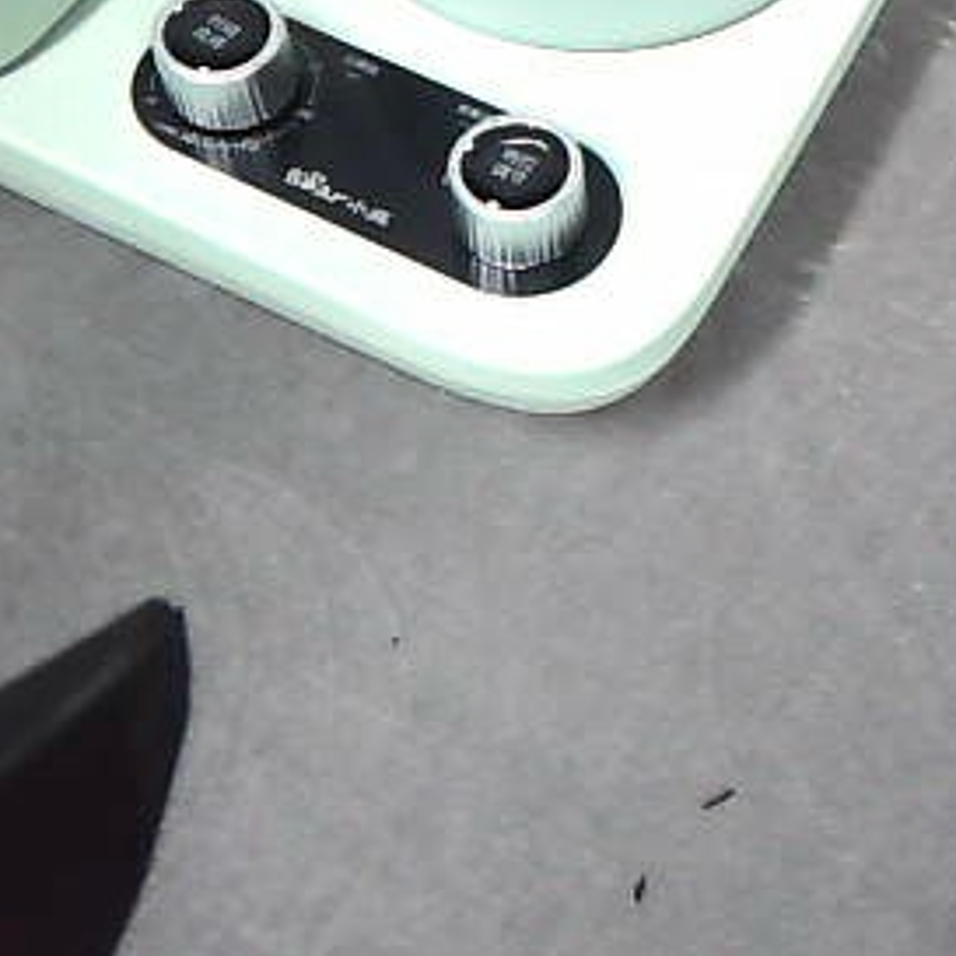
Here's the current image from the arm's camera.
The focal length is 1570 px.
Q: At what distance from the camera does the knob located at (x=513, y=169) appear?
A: about 38.0 centimeters
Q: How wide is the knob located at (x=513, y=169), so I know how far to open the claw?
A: about 3.2 centimeters
